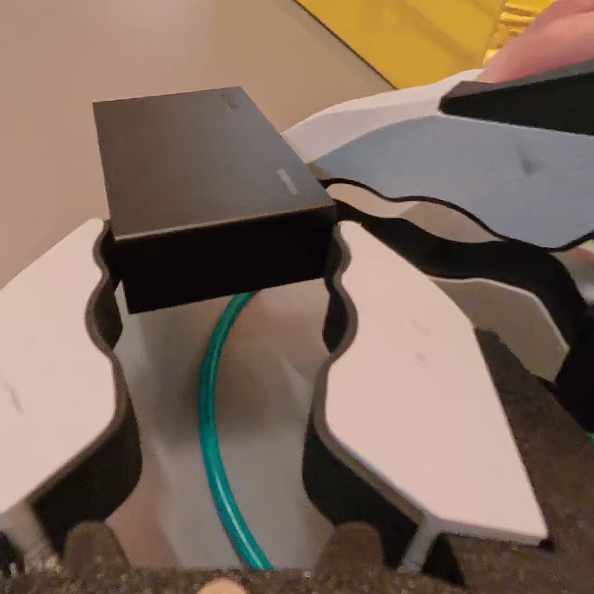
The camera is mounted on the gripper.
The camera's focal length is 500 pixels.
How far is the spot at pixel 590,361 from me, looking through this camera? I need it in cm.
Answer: 13.3 centimeters
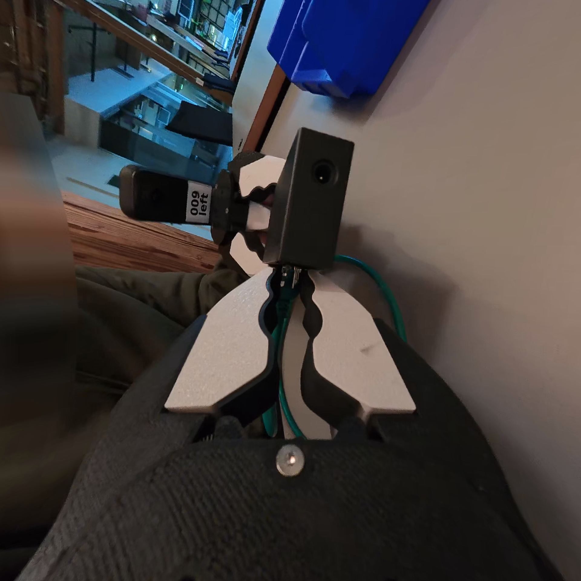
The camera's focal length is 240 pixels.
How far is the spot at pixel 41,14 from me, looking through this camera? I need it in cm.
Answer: 333.5 centimeters
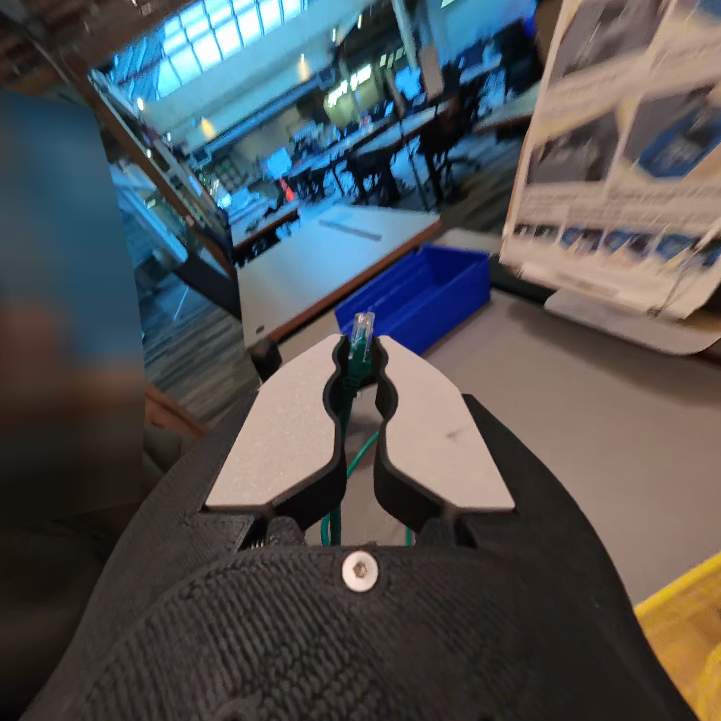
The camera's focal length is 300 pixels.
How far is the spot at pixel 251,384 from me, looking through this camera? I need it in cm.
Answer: 250.2 centimeters
